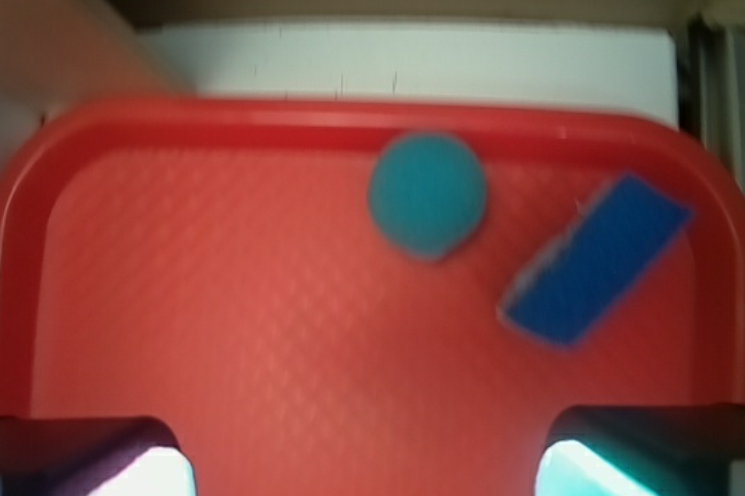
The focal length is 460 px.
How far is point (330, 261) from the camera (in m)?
0.183
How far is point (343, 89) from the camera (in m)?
0.189
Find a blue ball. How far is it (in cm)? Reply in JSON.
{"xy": [428, 195], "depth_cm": 15.2}
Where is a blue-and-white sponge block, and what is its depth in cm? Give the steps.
Pixel: (598, 259)
Edge pixels: (526, 330), (660, 192)
Size in the image = sqrt((660 - 526)^2 + (330 - 192)^2) = 192 px
Actual size ≈ 7.1 cm
Depth = focal length * actual size / size in the image = 460 * 7.1 / 192 = 17.0 cm
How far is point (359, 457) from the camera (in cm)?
17.7
